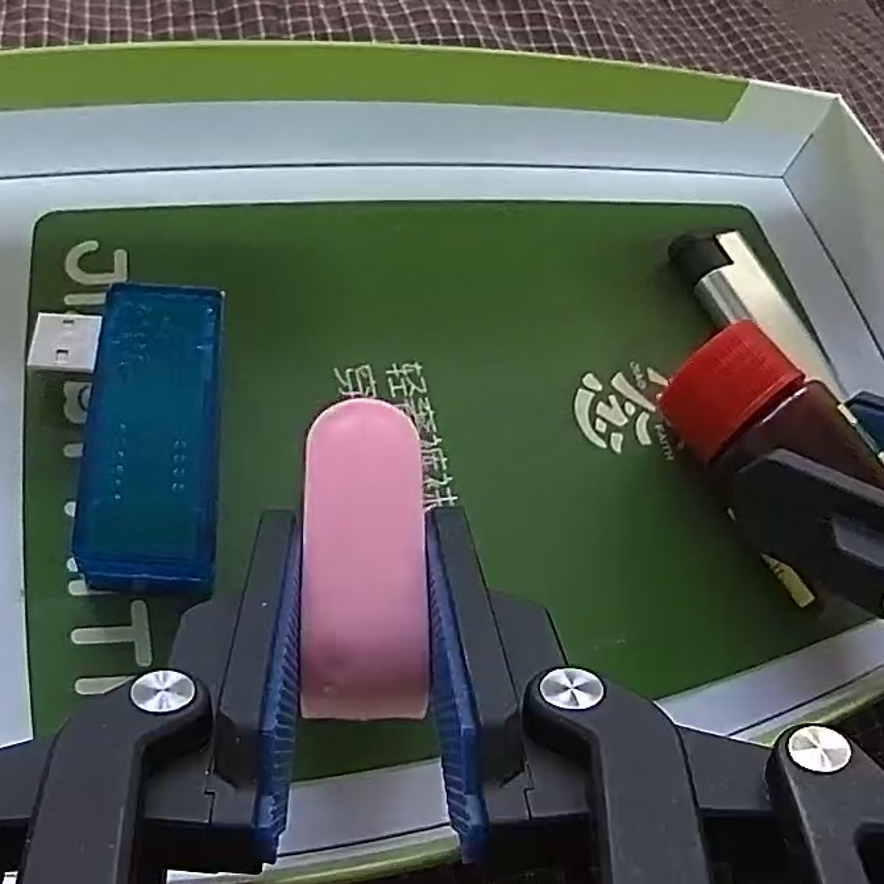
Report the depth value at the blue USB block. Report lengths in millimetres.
120
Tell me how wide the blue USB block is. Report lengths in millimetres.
21
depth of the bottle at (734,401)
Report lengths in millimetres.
138
